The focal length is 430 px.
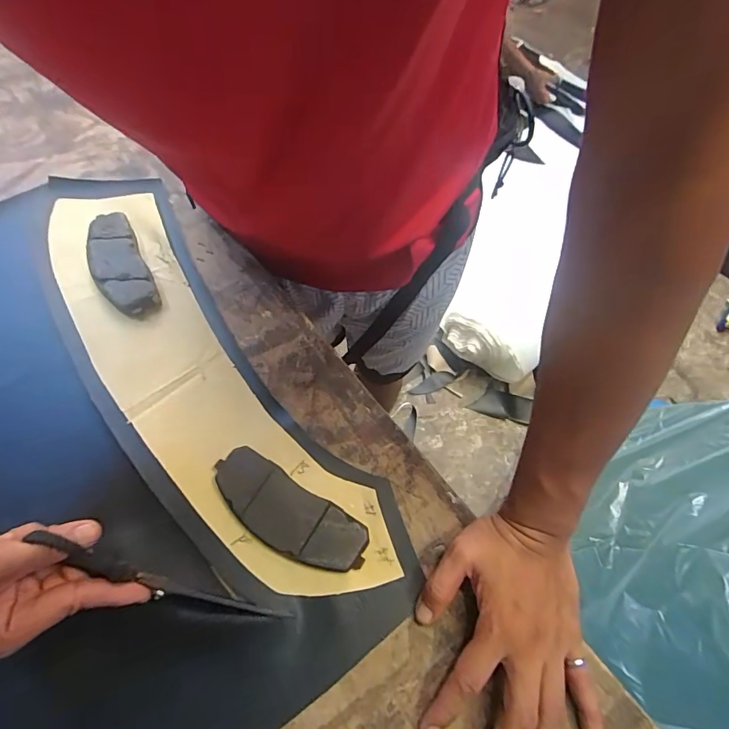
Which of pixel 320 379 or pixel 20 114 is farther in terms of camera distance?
pixel 20 114

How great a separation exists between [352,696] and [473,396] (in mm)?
1128

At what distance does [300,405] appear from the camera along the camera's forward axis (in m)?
0.41

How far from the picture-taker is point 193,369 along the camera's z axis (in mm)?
423

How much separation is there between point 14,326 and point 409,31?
508 millimetres

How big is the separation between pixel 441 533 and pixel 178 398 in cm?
27.1

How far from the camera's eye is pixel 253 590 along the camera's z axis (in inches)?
13.01

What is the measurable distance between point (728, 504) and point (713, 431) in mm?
198

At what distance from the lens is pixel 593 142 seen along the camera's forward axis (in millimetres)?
213

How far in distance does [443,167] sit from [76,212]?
0.43 meters

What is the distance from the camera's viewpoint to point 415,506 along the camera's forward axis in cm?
36.9

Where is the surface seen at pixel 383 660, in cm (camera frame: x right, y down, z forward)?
(1.4, 22.5, 31.7)

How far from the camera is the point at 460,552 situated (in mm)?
316

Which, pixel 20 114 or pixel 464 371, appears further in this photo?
pixel 464 371

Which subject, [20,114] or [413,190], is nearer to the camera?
[413,190]

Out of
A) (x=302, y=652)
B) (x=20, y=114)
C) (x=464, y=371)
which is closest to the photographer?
(x=302, y=652)

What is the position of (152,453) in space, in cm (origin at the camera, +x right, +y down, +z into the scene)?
(-19.1, 8.0, 38.2)

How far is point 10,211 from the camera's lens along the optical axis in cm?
51.7

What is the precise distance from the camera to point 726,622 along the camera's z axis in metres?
0.62

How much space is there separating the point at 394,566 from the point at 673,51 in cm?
34.4

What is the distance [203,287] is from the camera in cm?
46.9

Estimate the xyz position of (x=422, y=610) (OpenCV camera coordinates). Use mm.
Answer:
(45, 190, 323)

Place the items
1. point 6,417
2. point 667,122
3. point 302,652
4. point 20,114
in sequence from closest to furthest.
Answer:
point 667,122 < point 302,652 < point 6,417 < point 20,114
